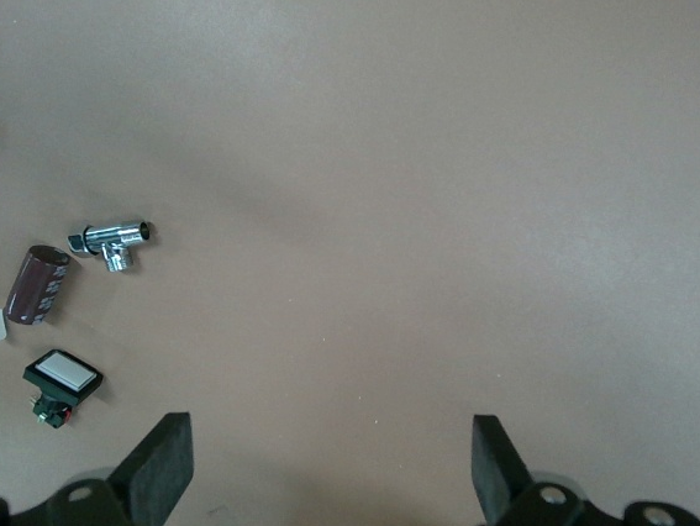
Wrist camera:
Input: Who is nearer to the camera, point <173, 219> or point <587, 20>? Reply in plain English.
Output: The nearer one is point <587, 20>.
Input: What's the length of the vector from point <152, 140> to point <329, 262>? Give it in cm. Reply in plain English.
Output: Straight line: 16.8 cm.
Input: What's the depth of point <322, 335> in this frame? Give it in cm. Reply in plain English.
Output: Roughly 39.5 cm.
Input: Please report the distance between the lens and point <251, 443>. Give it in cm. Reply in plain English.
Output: The camera is 42.2 cm from point <251, 443>.
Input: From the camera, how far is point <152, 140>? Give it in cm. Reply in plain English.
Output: Roughly 37.6 cm.
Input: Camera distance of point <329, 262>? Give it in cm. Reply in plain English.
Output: Maybe 38.2 cm.
